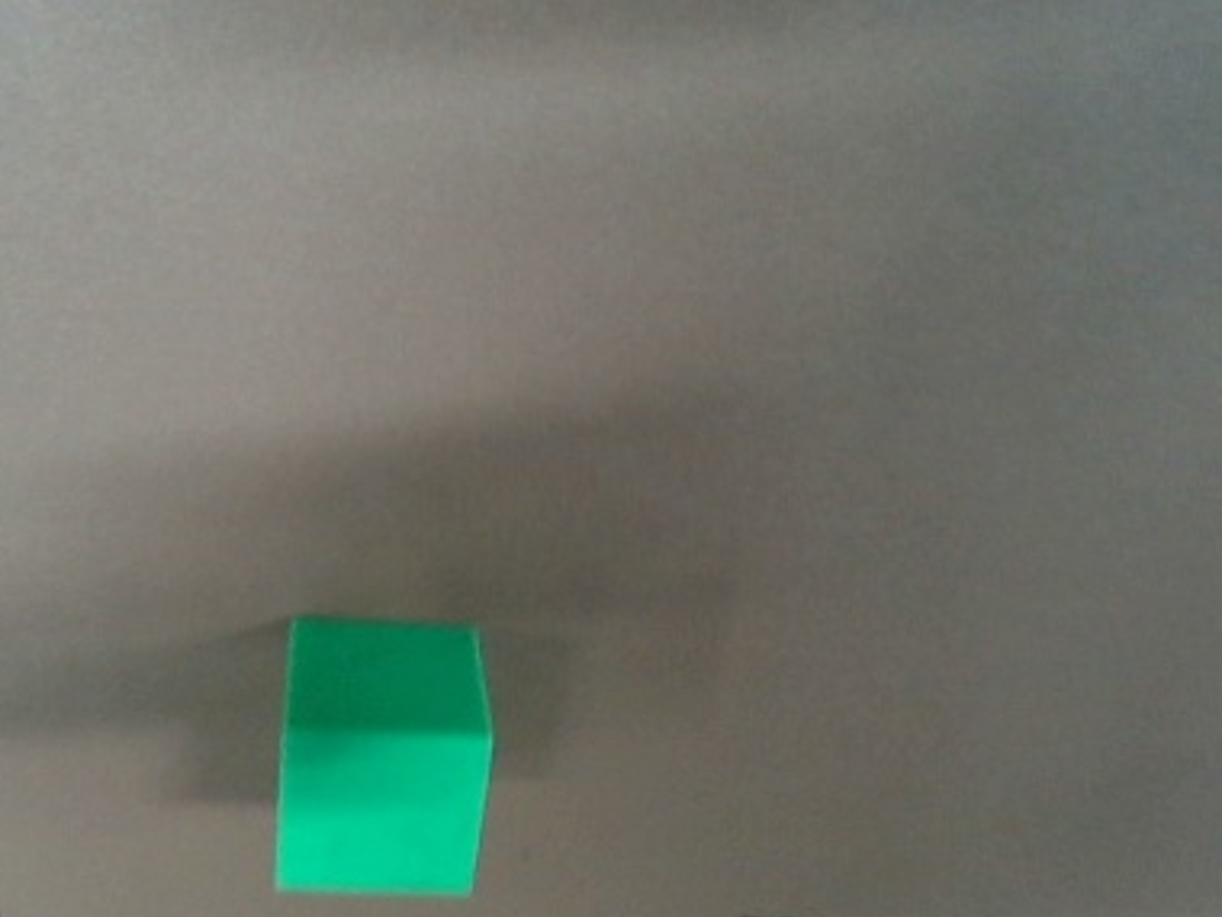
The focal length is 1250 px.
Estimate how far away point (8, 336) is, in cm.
17.4
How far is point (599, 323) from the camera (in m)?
0.181
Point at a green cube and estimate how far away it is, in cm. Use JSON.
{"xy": [387, 703], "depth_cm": 18.4}
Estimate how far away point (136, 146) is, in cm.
16.5
